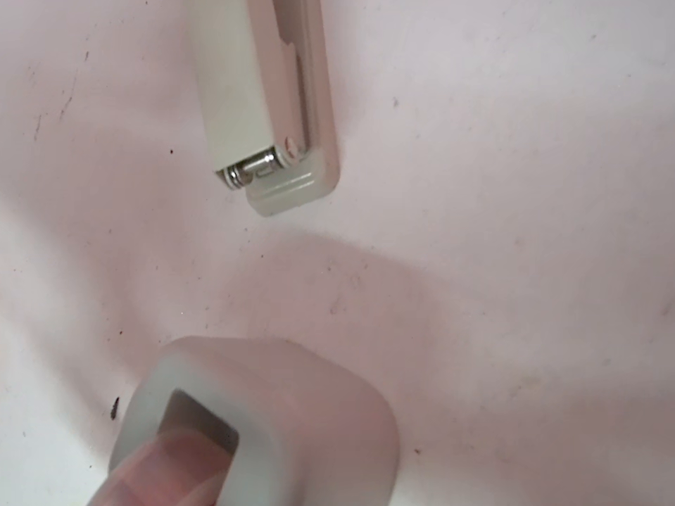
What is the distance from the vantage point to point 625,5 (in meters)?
0.139

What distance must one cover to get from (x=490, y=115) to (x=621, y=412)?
76 mm

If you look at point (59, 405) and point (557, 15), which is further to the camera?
point (59, 405)

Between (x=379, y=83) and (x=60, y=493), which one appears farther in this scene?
(x=60, y=493)

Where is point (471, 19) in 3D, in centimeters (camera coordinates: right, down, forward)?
(3.7, -6.4, 15.6)

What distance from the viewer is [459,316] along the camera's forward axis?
0.136 metres

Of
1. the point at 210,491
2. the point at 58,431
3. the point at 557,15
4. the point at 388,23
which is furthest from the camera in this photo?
the point at 58,431

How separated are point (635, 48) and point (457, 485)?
4.28 inches

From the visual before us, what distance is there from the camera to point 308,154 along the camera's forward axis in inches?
6.22

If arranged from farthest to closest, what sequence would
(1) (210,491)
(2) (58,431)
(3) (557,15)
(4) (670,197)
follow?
(2) (58,431)
(3) (557,15)
(4) (670,197)
(1) (210,491)

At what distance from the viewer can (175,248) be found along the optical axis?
188 millimetres

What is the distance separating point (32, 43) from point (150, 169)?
0.589 ft

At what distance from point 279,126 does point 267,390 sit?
73 millimetres

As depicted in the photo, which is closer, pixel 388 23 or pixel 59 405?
pixel 388 23

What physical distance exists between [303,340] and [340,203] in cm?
4.4

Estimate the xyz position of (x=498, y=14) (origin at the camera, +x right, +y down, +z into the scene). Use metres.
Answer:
(0.044, -0.063, 0.152)

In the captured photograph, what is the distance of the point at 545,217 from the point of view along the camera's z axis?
13.4 cm

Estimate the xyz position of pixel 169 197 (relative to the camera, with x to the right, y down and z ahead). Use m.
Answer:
(-0.074, -0.023, 0.196)

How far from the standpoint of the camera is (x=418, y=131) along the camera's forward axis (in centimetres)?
15.4

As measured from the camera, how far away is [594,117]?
13.5 centimetres

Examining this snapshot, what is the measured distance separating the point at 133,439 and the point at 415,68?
13.3 cm

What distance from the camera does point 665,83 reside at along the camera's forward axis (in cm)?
13.1

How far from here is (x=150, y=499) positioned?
0.100 meters
